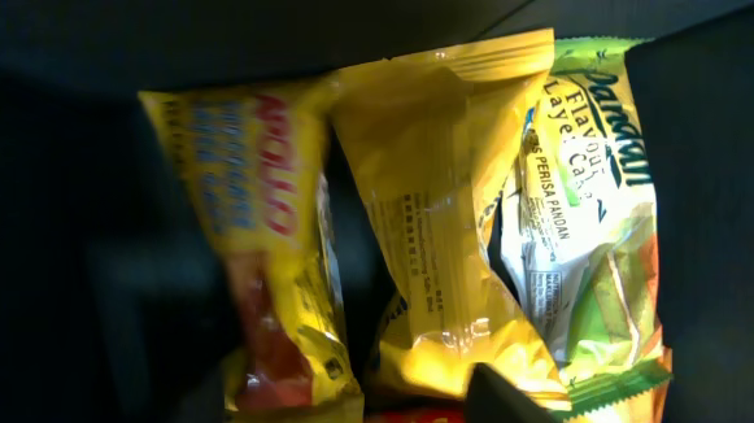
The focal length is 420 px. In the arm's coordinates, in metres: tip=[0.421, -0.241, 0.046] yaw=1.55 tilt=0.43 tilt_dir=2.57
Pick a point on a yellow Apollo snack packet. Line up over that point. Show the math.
Yellow Apollo snack packet: pixel (242, 134)
Spot straight below the gripper: (323, 354)
Error right in the picture ≈ -0.020 m
Error up in the picture ≈ 0.058 m
Picture right, in the arm's axes = (cos(yaw), sin(yaw)) = (cos(1.55), sin(1.55)) = (0.021, 1.000)
Picture up, in the arm's axes = (-sin(yaw), cos(yaw)) = (-1.000, 0.021)
Move = error right · picture right + error up · picture up = -0.020 · (0.021, 1.000) + 0.058 · (-1.000, 0.021) = (-0.058, -0.019) m
Goal = tip + move = (0.421, -0.241) + (-0.058, -0.019) = (0.363, -0.260) m
Length of the move = √((-0.058)² + (-0.019)²) = 0.061 m
Lined up already (within 0.02 m)? 0.061 ≥ 0.02, so no
